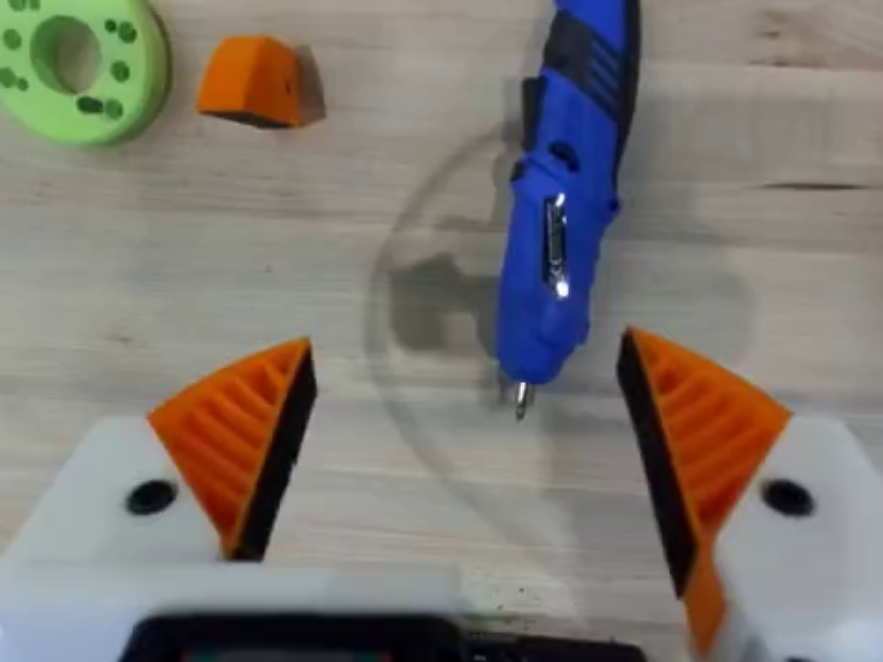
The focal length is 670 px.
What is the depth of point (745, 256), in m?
0.36
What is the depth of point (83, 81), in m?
0.36
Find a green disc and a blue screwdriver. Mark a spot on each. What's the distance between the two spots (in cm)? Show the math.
Green disc: at (92, 116), depth: about 34.6 cm
Blue screwdriver: at (582, 91), depth: about 31.3 cm
Offset in the image plane: about 24.5 cm
Depth offset = 34.6 - 31.3 = 3.3 cm
Distance = sqrt(offset in the image plane^2 + depth offset^2) = sqrt(24.5^2 + 3.3^2) = 24.7 cm
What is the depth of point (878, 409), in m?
0.37
